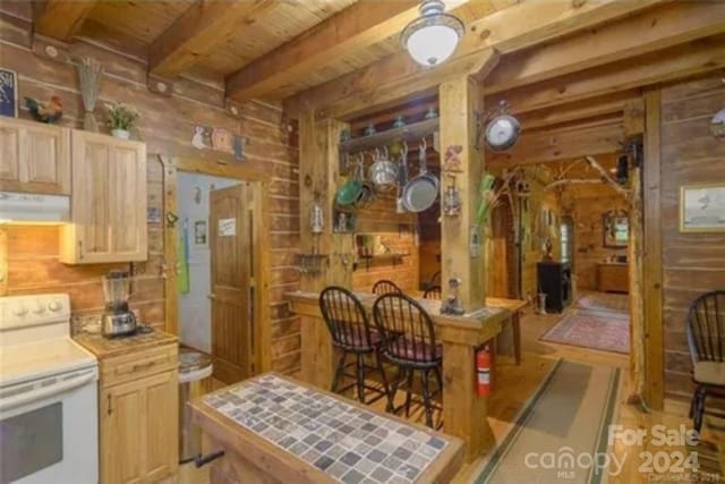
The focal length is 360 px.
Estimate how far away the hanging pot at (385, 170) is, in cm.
300.4
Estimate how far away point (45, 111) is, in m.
2.025
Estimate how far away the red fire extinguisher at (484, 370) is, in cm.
231.4
